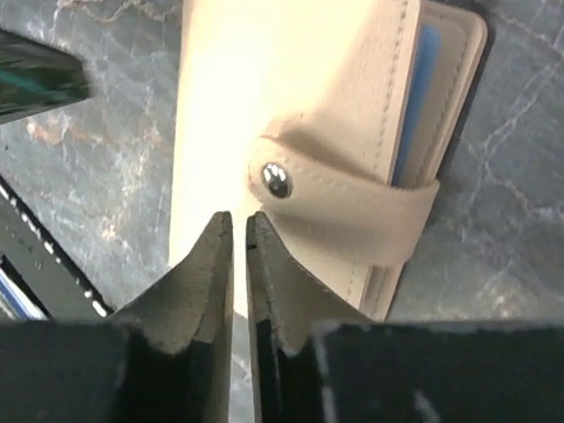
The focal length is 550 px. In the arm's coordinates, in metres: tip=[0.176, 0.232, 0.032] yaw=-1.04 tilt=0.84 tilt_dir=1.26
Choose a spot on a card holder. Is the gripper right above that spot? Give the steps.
Card holder: pixel (298, 33)
Going straight down, the gripper lands at: (294, 192)
Gap right in the image ≈ 0.013 m
Gap up in the image ≈ 0.050 m
Image right, in the arm's axes = (cos(yaw), sin(yaw)) = (cos(-1.04), sin(-1.04)) = (0.506, -0.862)
Image up, in the arm's axes = (-sin(yaw), cos(yaw)) = (0.862, 0.506)
Move = gap right × image right + gap up × image up = 0.013 × (0.506, -0.862) + 0.050 × (0.862, 0.506) = (0.050, 0.014) m
New position = tip + move = (0.176, 0.232) + (0.050, 0.014) = (0.226, 0.246) m
Distance to move = √(0.050² + 0.014²) = 0.052 m
Lined up (within 0.02 m)? 0.052 ≥ 0.02, so no
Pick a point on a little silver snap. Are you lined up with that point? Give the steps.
Little silver snap: pixel (276, 177)
Going straight down, the gripper lands at: (294, 192)
Gap right in the image ≈ 0.011 m, ignoring height (the point only appears left of the landing spot because of the viewpoint)
Gap up in the image ≈ 0.015 m
Image right, in the arm's axes = (cos(yaw), sin(yaw)) = (cos(-1.04), sin(-1.04)) = (0.506, -0.862)
Image up, in the arm's axes = (-sin(yaw), cos(yaw)) = (0.862, 0.506)
Move = gap right × image right + gap up × image up = 0.011 × (0.506, -0.862) + 0.015 × (0.862, 0.506) = (0.018, -0.002) m
New position = tip + move = (0.176, 0.232) + (0.018, -0.002) = (0.194, 0.230) m
Distance to move = √(0.018² + (-0.002)²) = 0.018 m
Lined up (within 0.02 m)? 0.018 < 0.02, so yes
